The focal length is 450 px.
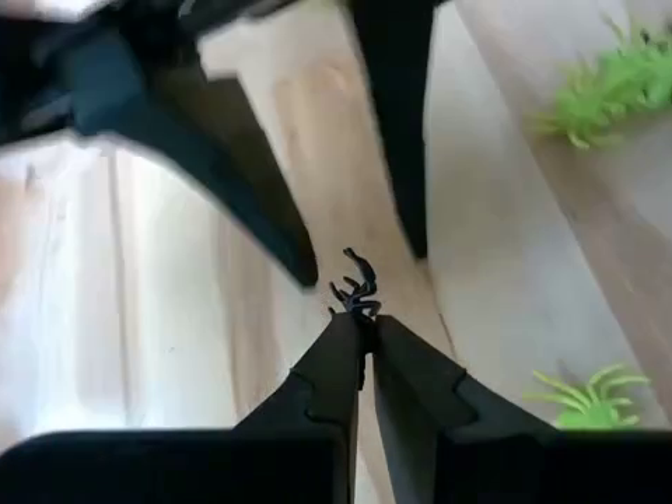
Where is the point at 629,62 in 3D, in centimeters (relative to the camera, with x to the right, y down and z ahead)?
(9.3, -6.0, 14.5)

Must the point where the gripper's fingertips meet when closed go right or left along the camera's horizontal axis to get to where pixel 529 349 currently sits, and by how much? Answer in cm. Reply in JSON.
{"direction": "right", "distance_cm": 5.0}

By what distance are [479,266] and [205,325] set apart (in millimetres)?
111

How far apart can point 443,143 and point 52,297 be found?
0.208 meters

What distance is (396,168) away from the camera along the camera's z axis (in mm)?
118

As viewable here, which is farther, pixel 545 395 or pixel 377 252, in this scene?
pixel 377 252

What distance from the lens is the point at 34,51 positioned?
110 mm

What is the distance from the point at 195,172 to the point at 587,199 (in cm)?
11.8

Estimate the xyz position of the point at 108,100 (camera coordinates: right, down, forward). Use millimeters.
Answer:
(-54, -36, 106)

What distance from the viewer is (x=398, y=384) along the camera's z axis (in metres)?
0.077

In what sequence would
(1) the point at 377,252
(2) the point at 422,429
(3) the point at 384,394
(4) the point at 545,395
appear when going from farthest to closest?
1. (1) the point at 377,252
2. (4) the point at 545,395
3. (3) the point at 384,394
4. (2) the point at 422,429

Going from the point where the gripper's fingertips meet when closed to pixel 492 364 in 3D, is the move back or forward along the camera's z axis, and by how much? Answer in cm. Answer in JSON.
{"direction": "forward", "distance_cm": 2.9}

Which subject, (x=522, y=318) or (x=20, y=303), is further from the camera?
(x=20, y=303)

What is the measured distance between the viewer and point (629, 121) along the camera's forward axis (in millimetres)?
142

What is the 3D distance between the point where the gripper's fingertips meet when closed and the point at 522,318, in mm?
57

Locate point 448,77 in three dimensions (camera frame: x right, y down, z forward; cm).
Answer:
(4.3, -6.7, 17.5)

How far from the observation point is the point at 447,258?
154mm

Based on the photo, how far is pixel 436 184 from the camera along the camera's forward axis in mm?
164

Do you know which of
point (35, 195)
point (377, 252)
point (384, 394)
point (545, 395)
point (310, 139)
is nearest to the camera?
point (384, 394)

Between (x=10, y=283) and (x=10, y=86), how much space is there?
189 millimetres

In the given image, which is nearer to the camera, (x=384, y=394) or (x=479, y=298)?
(x=384, y=394)

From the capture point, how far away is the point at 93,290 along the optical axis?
0.220 metres

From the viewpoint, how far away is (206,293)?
0.191 m

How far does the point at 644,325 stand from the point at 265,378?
4.81 inches

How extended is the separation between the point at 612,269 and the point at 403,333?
0.078 meters

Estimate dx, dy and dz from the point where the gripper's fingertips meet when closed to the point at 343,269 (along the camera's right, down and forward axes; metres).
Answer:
(-0.005, -0.014, 0.059)

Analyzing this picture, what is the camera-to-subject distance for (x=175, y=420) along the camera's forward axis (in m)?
0.178
